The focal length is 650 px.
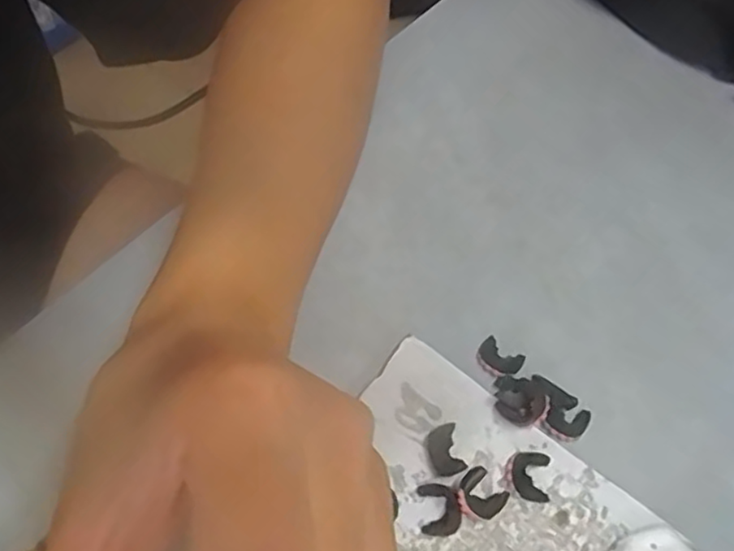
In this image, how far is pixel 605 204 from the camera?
0.29 metres

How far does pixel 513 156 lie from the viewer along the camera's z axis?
30.6cm

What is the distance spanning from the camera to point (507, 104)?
32.6 centimetres

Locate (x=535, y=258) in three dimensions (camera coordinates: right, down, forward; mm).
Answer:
(69, -7, 272)

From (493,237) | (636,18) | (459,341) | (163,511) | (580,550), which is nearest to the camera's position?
(163,511)

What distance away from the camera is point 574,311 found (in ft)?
0.85

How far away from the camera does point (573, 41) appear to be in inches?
14.31

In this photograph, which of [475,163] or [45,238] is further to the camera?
[45,238]

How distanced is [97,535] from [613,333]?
0.20 meters

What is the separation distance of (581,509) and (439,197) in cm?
13.6

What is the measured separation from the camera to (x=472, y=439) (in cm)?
22.2

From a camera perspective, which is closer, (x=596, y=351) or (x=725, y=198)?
(x=596, y=351)

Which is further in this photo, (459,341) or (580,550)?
(459,341)

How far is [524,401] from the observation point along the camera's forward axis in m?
0.22

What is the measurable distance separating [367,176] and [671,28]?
0.651 ft

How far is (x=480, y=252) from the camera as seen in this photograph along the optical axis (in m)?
0.27

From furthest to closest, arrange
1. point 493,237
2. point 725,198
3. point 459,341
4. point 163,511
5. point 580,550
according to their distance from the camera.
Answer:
1. point 725,198
2. point 493,237
3. point 459,341
4. point 580,550
5. point 163,511

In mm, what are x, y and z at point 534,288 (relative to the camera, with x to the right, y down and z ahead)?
(66, 5, 263)

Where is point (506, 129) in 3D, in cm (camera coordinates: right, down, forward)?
(6.6, -7.0, 31.5)

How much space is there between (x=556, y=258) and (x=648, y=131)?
0.324ft

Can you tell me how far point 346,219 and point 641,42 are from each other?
0.21 meters

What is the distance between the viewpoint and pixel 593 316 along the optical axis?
0.26m

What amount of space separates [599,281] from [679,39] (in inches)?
6.66
